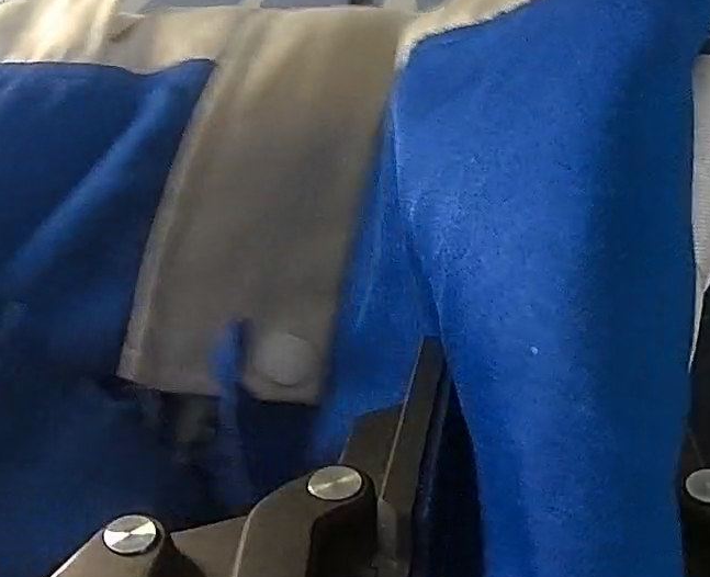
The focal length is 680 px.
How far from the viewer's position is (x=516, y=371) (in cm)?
8.8

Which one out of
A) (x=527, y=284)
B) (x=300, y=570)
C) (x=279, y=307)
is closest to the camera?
(x=300, y=570)

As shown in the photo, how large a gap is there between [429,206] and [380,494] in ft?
0.184

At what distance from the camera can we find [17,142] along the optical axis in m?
0.195

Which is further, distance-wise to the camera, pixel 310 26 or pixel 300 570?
pixel 310 26

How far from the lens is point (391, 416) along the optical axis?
9.7cm

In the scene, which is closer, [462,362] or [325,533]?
[325,533]

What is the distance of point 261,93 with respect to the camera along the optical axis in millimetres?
195

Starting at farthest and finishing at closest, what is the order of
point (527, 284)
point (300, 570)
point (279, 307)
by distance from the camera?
point (279, 307) > point (527, 284) > point (300, 570)

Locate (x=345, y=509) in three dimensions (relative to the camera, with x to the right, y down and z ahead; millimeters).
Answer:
(-2, 27, 79)

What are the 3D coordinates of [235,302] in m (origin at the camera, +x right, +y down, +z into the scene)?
(-0.033, 0.004, 0.186)

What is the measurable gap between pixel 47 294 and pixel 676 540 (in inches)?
6.81

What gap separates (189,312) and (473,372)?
0.110 metres

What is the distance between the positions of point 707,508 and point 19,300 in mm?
183

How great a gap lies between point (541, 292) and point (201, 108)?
141mm

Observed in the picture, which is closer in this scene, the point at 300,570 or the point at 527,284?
the point at 300,570

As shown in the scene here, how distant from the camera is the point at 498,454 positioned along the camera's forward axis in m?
0.085

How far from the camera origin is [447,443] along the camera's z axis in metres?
0.096

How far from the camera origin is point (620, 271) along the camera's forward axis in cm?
8.7

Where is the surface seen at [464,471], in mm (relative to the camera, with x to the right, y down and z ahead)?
(15, 26, 93)

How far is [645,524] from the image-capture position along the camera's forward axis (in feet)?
0.228

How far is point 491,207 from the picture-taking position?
0.107 metres
